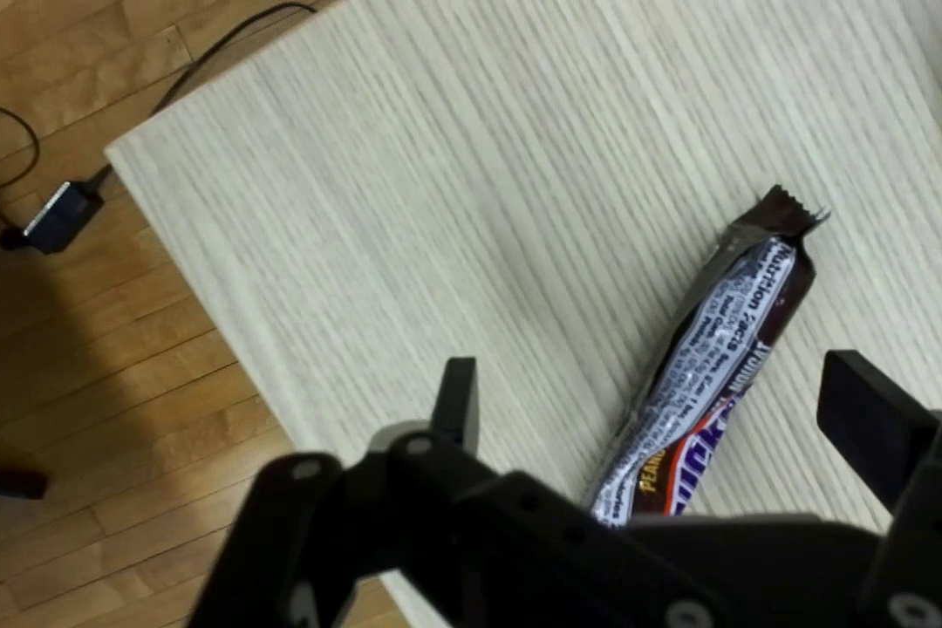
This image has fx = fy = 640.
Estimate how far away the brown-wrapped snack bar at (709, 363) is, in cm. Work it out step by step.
True size ≈ 2.5 cm
Endpoints: (670, 341), (749, 386)
Apparent size = √((749 − 670)² + (386 − 341)²) = 91 px
Distance = focal length × true size ÷ apparent size = 640 × 2.5 ÷ 91 = 17.6 cm
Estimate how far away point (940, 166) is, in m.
0.20
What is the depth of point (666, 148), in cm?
19.9
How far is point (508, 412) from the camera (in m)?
0.22
